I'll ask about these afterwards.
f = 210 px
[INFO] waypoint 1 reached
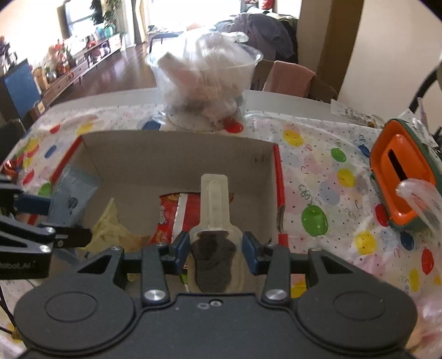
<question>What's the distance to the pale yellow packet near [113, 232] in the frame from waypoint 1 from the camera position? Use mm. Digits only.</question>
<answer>205</answer>
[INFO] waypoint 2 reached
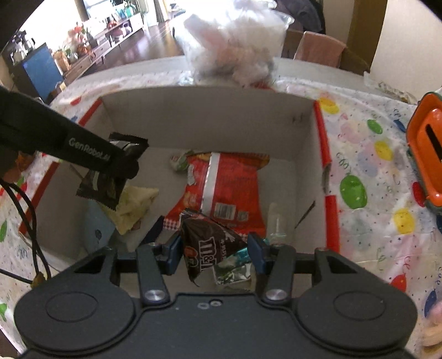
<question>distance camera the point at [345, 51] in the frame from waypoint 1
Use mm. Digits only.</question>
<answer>1443</answer>
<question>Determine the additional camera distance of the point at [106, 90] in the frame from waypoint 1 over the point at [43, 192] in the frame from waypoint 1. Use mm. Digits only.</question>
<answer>1919</answer>
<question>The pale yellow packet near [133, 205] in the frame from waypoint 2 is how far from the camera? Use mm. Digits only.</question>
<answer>207</answer>
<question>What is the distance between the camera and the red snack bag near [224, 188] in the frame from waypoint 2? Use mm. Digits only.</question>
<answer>205</answer>
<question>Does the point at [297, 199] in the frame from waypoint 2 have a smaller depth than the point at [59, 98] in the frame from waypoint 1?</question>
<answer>yes</answer>
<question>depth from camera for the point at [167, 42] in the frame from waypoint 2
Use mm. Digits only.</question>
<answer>2595</answer>
